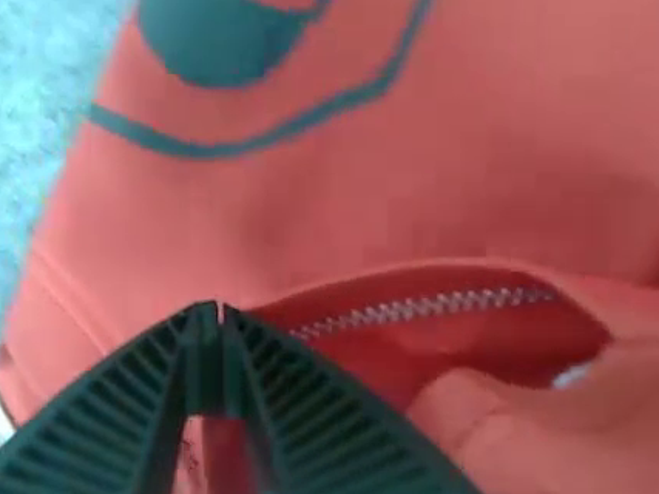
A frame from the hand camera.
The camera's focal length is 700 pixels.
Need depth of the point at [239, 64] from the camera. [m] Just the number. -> 0.148
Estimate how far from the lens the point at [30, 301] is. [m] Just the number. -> 0.146
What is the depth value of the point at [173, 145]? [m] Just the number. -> 0.145
